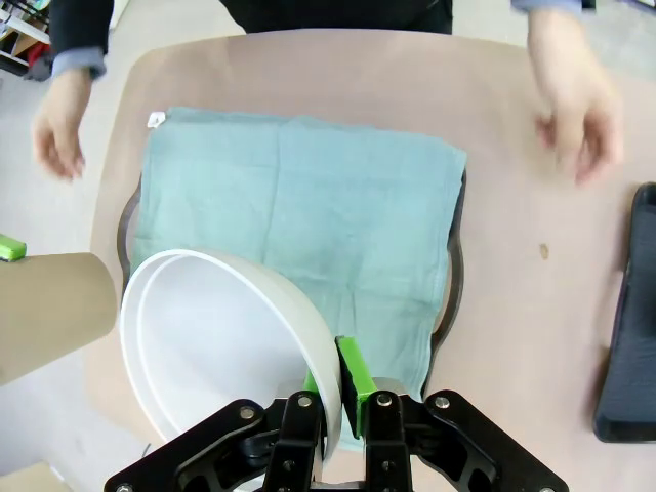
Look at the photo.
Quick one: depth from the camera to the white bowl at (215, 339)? 17.1 cm
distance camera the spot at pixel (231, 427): 9.3 cm
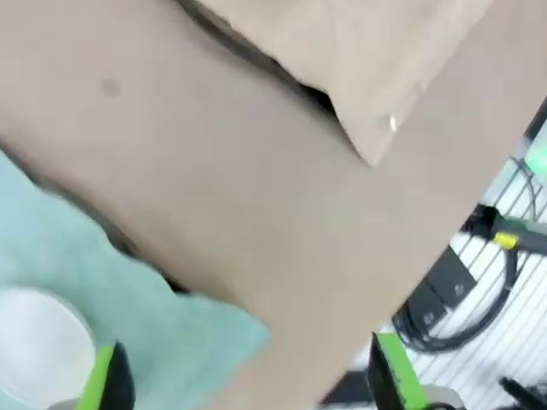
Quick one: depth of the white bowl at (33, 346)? 33.3 cm
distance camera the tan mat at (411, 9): 38.9 cm
